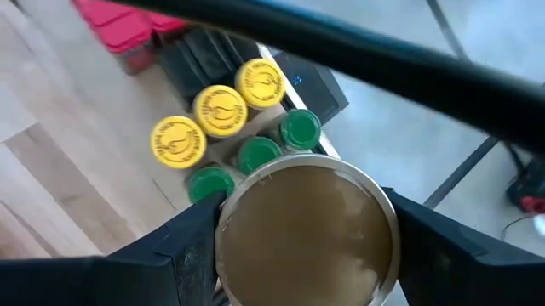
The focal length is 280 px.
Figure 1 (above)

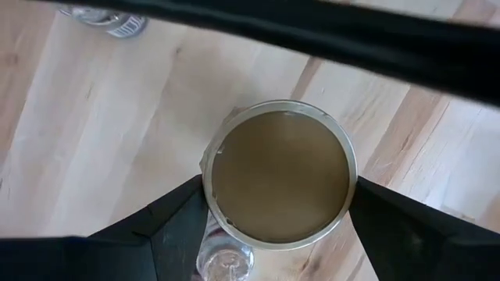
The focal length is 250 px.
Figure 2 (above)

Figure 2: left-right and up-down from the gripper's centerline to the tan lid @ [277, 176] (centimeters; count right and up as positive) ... [0, 1]
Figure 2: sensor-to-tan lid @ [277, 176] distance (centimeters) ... 10
